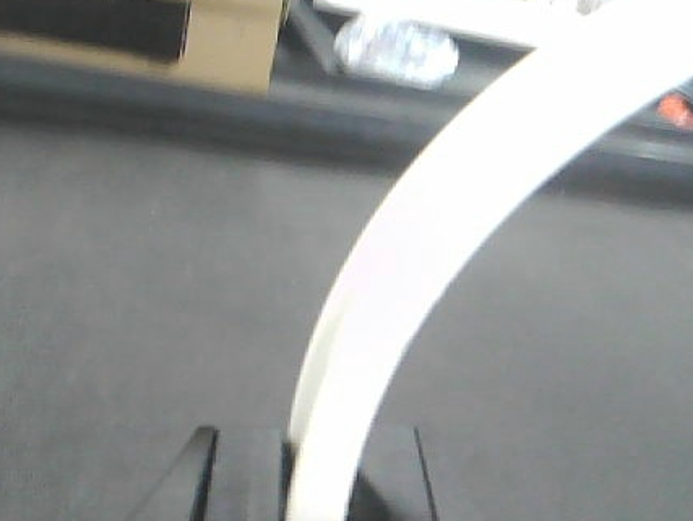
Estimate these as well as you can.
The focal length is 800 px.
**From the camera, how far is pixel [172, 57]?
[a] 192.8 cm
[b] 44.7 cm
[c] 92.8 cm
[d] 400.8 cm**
[c]

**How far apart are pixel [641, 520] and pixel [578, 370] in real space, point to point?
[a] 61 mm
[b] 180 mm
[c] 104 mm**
[b]

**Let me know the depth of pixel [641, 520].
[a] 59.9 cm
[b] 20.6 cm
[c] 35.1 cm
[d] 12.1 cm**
[a]

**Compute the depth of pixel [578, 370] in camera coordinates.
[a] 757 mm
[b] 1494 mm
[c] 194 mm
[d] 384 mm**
[a]

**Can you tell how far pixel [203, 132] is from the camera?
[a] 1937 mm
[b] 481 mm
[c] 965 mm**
[c]

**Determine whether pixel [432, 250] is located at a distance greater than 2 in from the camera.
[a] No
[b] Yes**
[b]

